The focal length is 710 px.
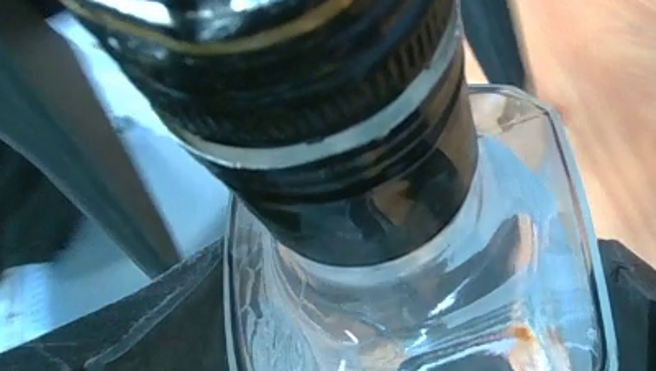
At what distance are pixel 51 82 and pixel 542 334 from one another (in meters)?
0.114

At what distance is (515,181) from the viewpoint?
12.2cm

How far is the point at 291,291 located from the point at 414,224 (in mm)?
28

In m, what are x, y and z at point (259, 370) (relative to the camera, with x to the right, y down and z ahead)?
(-0.010, 0.030, 0.118)

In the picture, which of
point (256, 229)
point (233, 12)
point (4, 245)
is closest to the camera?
point (233, 12)

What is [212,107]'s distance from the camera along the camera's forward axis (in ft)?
0.254

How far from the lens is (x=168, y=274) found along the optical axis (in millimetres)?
124

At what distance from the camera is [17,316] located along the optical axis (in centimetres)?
87.2

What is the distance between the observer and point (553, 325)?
11.2 centimetres

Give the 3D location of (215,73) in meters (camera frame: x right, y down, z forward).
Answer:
(-0.011, -0.011, 0.072)

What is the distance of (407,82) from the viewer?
0.078m

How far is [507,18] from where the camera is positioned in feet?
0.501

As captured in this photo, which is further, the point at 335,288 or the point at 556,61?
the point at 556,61

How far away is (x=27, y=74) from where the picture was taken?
14.9cm

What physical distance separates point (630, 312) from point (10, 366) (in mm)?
88

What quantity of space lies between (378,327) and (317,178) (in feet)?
0.126

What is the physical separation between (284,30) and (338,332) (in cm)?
6.3

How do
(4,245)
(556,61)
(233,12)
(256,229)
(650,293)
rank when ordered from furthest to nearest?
(4,245) → (556,61) → (256,229) → (650,293) → (233,12)

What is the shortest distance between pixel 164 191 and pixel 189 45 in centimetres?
69.7

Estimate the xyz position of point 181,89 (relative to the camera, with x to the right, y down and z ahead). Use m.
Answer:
(-0.015, -0.010, 0.076)

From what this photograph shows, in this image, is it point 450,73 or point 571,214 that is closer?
point 450,73

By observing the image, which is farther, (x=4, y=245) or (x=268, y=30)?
(x=4, y=245)

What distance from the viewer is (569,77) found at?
1.514ft
